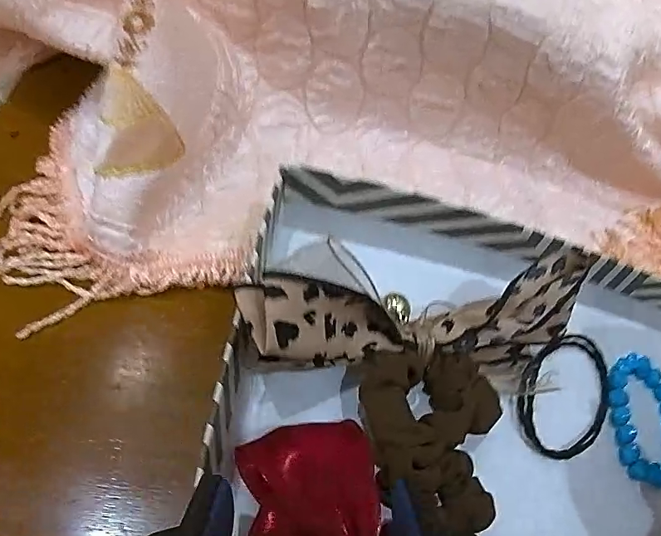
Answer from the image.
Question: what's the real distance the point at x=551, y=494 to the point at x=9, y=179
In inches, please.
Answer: 11.4 inches

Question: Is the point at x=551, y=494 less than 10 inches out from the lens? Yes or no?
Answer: yes

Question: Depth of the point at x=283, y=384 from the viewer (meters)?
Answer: 0.180 meters

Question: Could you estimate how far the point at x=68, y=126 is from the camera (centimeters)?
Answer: 23.4 centimeters

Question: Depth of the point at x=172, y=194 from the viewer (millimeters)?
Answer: 202 millimeters

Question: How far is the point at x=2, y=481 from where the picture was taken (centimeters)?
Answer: 14.1 centimeters

